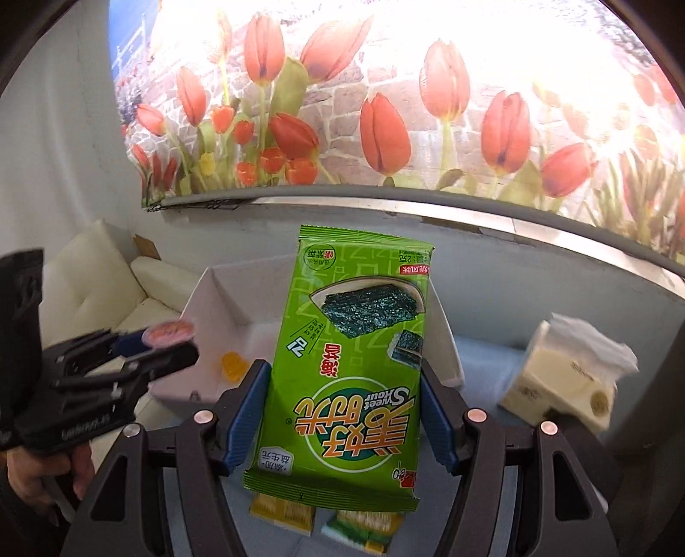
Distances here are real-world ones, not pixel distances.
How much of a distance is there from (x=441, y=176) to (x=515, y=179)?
0.295ft

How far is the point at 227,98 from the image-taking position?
0.309 meters

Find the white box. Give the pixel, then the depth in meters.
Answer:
[231, 291], 0.373 meters

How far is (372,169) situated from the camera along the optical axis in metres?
0.302

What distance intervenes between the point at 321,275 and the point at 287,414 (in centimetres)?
6.7

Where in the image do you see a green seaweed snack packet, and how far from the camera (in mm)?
[343,364], 110 mm

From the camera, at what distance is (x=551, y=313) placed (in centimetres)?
32.3

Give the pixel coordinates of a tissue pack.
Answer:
[570, 377]

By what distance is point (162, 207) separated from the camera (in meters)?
0.558

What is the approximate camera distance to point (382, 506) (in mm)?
84

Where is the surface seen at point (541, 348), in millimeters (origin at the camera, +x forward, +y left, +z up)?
(214, -217, -56)

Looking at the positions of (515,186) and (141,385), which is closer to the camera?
(141,385)

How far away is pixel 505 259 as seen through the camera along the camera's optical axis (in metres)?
0.326

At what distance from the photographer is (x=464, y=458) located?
0.062 metres

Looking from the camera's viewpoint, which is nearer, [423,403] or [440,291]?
[423,403]

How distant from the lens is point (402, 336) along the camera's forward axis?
0.363 feet

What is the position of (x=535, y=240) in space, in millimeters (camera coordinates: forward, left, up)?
(287, -277, 78)

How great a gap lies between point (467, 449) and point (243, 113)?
0.458 metres

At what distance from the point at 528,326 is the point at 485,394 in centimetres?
17.8
